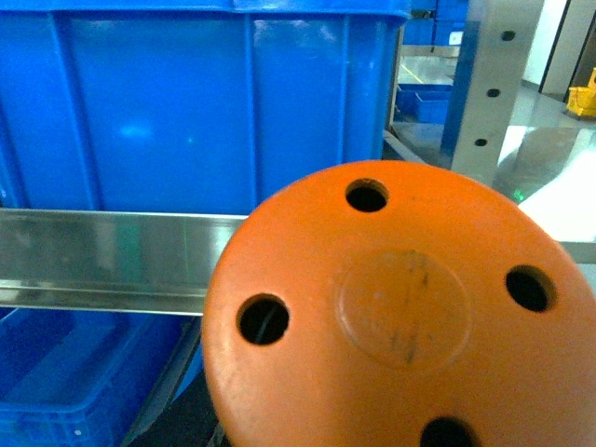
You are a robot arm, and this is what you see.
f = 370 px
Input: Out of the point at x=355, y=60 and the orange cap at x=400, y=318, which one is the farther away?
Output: The point at x=355, y=60
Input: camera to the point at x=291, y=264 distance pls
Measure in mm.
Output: ~73 mm
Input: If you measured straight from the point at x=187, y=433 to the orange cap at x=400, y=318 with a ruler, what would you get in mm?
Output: ~44 mm
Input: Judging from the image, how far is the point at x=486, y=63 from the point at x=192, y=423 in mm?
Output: ~379 mm
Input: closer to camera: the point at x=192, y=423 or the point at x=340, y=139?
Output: The point at x=192, y=423
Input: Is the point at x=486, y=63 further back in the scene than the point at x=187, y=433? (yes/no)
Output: Yes
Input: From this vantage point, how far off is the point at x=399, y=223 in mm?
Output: ~75 mm
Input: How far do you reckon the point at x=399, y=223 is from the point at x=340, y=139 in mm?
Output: ~203 mm
